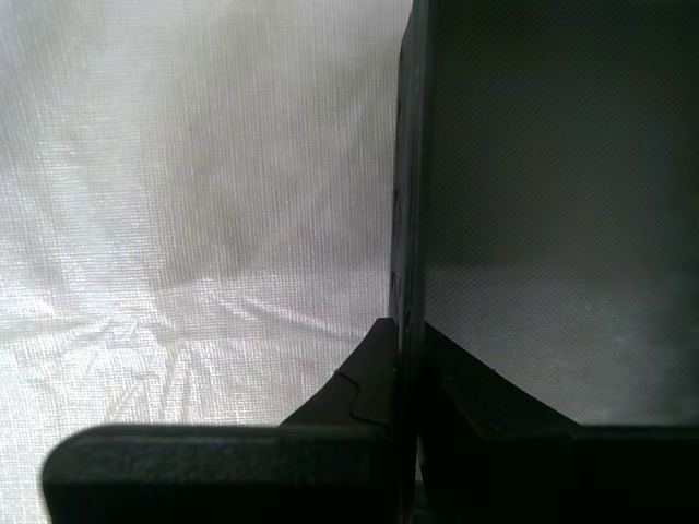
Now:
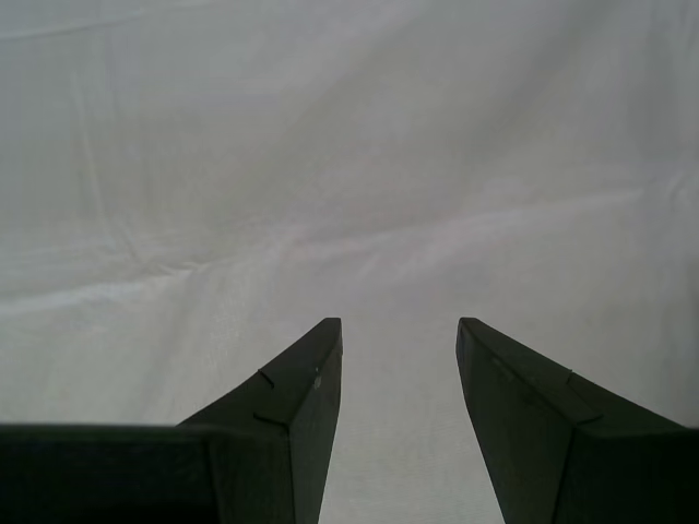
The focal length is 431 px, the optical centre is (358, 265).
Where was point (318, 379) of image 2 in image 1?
on the gripper
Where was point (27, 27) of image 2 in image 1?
out of view
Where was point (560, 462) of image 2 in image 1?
on the gripper
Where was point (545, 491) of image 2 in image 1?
on the gripper
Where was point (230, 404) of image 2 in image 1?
on the gripper
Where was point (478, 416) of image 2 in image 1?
on the gripper
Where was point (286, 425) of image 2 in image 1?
on the gripper
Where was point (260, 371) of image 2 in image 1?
on the gripper
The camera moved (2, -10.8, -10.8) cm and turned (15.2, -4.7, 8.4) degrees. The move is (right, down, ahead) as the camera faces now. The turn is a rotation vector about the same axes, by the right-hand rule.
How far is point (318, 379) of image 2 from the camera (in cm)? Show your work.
Same point in image 1: it moves with the camera, so can't triangulate
Estimated depth ≈ 7.2 cm
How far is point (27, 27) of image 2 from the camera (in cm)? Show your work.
Same point in image 1: out of view, so can't triangulate
Estimated depth ≈ 26.7 cm
